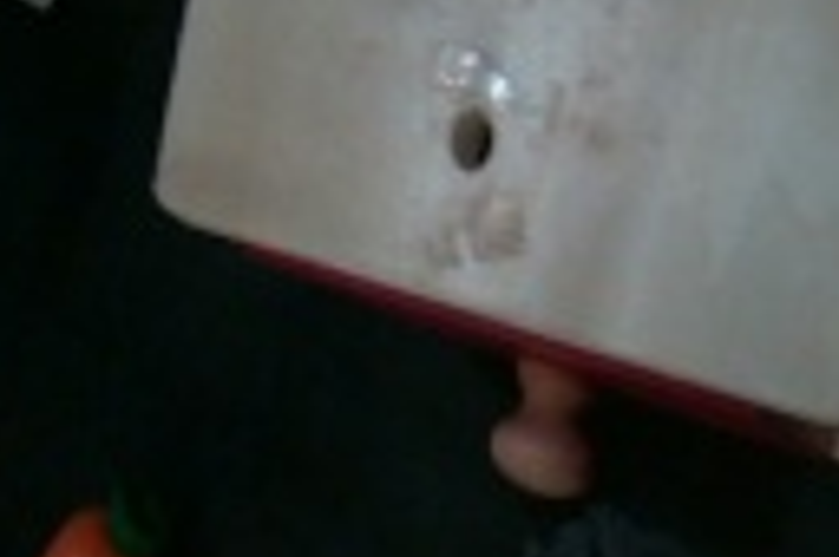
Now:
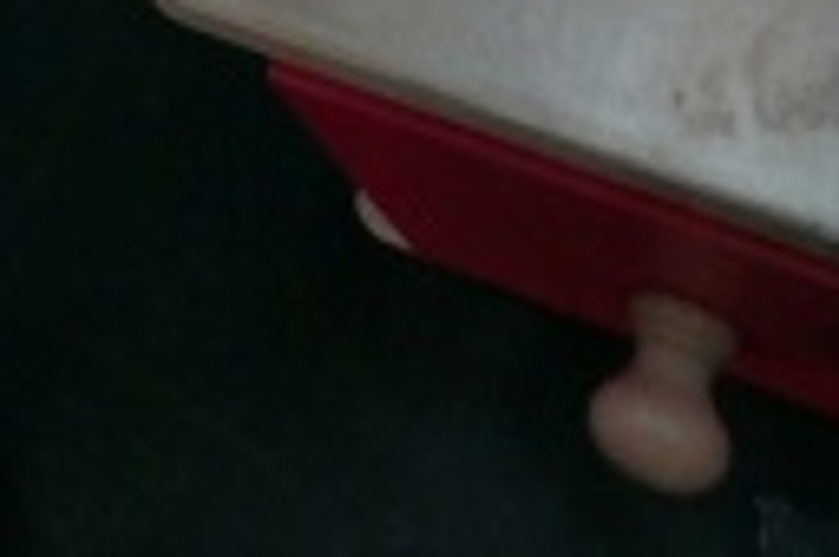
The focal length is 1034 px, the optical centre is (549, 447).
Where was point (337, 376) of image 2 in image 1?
[402, 425]
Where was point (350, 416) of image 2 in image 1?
[410, 453]
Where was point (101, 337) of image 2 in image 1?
[255, 407]
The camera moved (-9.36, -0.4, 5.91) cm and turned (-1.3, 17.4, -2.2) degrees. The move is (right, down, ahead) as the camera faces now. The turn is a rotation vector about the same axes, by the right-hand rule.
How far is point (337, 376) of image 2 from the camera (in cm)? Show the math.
In image 1: (402, 425)
Lens distortion: small, but non-square pixels can throw off triangulation
Depth ≈ 24.3 cm
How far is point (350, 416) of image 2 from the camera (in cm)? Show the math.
In image 1: (410, 453)
Lens distortion: small
Without the rotation = (410, 453) rotated by (1.3, -17.4, 2.2) degrees = (66, 417)
Parallax in x = 66 - 350 = -284 px
Pixels from centre = 66 - 549 = -483 px
Depth = (focal length × move right - pixels from centre × move ahead) / parallax = (1034 × (-9.36) - (-483) × 5.91) / (-284) = (-9678.24 - (-2854.53)) / (-284) = -6823.71 / (-284) = 24.0 cm
